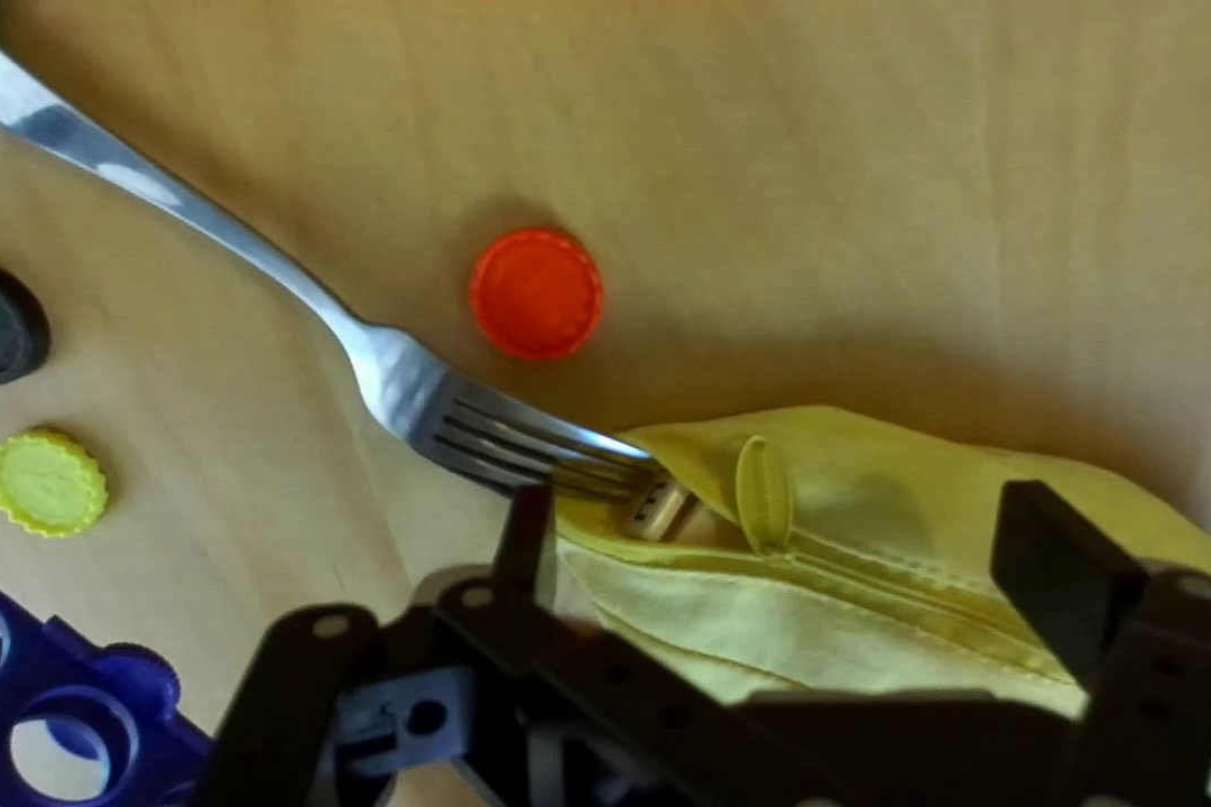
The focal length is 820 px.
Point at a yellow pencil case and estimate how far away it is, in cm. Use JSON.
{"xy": [867, 493], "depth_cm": 18.6}
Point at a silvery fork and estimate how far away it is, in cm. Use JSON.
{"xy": [241, 242], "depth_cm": 20.0}
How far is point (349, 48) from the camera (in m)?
0.185
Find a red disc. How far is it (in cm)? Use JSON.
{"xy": [536, 294], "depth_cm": 19.6}
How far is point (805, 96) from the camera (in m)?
0.179
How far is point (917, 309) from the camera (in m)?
0.193
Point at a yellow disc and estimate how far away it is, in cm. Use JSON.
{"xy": [46, 483], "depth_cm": 23.2}
